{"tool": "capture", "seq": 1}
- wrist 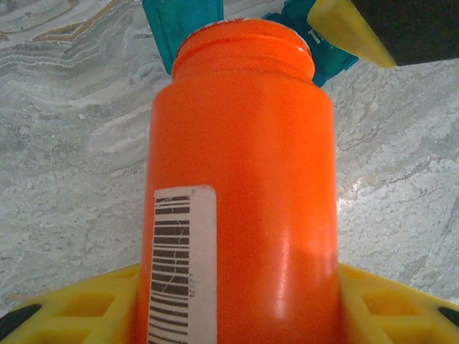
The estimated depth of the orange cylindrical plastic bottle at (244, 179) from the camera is six centimetres.
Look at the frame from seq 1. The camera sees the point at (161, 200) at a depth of six centimetres.
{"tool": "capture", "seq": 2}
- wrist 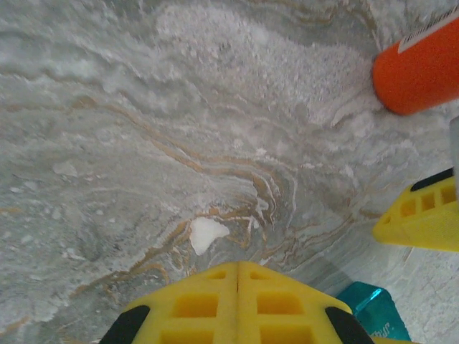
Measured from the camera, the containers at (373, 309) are sixteen centimetres away.
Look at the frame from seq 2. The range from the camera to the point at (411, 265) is twenty centimetres.
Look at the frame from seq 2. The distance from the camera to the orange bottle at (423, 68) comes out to seventeen centimetres.
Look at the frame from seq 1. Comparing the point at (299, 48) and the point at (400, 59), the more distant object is the point at (400, 59).
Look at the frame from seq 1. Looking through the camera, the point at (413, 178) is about sixteen centimetres away.
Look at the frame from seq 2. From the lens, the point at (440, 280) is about twenty centimetres away.
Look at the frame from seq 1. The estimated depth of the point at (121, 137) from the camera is thirteen centimetres.
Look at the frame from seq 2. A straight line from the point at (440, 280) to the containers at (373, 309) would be nine centimetres long.
